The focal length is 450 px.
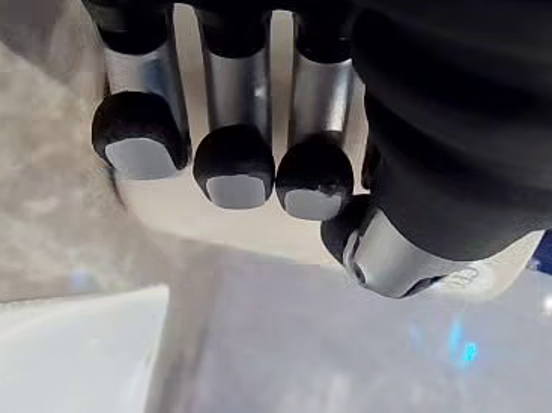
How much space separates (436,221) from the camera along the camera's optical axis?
0.074m

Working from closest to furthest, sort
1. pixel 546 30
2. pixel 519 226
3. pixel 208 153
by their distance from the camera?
pixel 546 30 < pixel 519 226 < pixel 208 153

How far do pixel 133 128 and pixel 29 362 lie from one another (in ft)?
0.332

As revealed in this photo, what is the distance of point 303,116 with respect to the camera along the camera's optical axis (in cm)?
11.3

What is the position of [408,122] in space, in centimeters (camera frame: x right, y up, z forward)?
(1.9, 1.2, 6.5)

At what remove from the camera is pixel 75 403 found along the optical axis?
162 mm

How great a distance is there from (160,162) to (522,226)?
0.079 metres

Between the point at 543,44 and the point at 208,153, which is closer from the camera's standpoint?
the point at 543,44

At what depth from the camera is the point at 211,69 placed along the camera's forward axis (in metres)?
0.109

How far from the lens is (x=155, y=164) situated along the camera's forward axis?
110 millimetres

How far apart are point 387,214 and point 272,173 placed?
1.54 inches

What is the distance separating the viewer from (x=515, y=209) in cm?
6.4

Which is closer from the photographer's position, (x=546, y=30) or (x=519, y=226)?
(x=546, y=30)

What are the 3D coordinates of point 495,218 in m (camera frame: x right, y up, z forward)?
(0.033, -0.002, 0.067)

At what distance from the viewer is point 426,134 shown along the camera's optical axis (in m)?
0.063

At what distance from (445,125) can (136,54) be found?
0.222ft

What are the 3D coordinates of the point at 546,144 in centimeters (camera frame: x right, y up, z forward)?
(3.2, 0.7, 5.3)

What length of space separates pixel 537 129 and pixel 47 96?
0.104m

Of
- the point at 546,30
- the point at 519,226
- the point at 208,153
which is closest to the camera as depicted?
the point at 546,30

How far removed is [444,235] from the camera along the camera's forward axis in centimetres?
7.7

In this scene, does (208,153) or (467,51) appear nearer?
(467,51)

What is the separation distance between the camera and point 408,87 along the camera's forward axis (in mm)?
60

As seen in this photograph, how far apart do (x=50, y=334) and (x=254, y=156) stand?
10.2cm
